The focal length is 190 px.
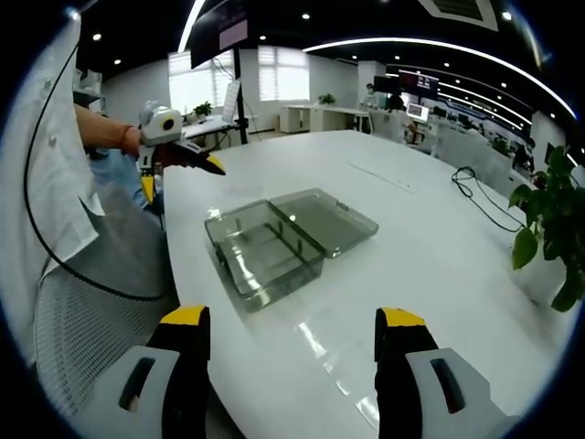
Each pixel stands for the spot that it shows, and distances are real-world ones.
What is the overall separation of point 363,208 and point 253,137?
14.917 feet

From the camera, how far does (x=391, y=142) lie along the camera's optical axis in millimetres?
979

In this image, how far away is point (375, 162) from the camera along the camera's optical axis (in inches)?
24.93

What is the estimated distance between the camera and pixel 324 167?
573mm

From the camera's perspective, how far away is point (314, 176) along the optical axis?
1.711 feet

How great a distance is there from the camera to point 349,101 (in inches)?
211.21

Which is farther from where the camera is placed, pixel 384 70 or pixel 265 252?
pixel 384 70

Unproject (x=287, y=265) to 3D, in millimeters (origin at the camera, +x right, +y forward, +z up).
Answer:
(-8, 269, -59)

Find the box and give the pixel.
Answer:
(270, 241)

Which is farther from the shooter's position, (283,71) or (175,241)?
(283,71)

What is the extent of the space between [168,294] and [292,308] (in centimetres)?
17.7

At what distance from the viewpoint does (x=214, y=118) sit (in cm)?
257.7

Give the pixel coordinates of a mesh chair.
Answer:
(101, 312)

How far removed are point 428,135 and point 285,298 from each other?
9.006ft

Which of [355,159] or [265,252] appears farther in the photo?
[355,159]

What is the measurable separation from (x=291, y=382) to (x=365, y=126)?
13.629ft

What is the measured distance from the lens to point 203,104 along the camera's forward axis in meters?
2.58

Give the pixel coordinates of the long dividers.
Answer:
(338, 343)

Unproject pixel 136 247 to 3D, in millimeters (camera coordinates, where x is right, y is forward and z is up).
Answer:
(-231, 215, -35)

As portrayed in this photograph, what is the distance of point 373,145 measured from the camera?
852 mm
